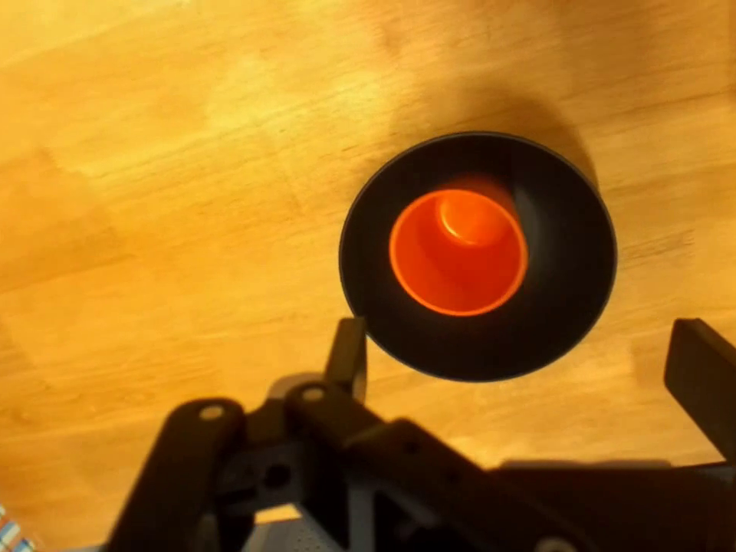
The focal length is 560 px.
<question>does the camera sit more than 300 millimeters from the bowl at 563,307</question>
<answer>Yes</answer>
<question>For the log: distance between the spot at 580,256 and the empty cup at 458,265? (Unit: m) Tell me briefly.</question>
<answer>distance from the spot at 580,256 to the empty cup at 458,265 is roughly 0.081 meters</answer>
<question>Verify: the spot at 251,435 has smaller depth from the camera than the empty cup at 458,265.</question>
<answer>Yes</answer>
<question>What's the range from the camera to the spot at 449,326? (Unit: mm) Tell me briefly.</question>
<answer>The spot at 449,326 lies at roughly 418 millimeters from the camera.</answer>
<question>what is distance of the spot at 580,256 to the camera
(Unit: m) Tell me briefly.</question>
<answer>The spot at 580,256 appears at a camera distance of 0.363 meters.</answer>
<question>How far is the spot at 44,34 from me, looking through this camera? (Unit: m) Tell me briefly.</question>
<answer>The distance between the lens and the spot at 44,34 is 0.393 meters.</answer>
